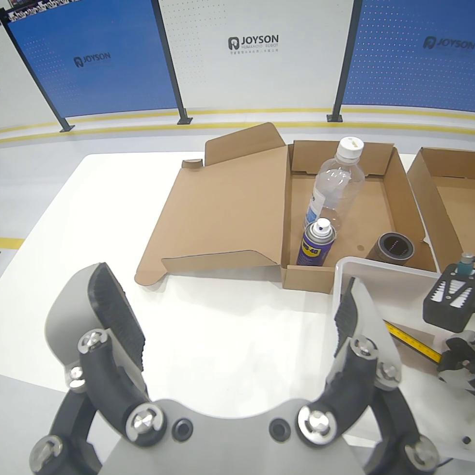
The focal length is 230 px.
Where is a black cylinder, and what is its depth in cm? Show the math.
Location: (393, 246)
Edges: (375, 243), (413, 253)
Size in the image = √((413 - 375)² + (253 - 243)²) = 39 px
Physical size ≈ 5.4 cm
Distance from the camera = focal length × physical size / size in the image = 230 × 5.4 / 39 = 31.8 cm
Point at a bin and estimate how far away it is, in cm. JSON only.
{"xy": [360, 264], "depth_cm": 29.8}
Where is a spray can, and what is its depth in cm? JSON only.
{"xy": [316, 242], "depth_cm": 31.9}
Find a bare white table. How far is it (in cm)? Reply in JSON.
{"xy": [226, 309], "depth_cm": 38.4}
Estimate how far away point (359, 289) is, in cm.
10.9
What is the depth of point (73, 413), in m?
0.07
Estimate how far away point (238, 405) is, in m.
0.31
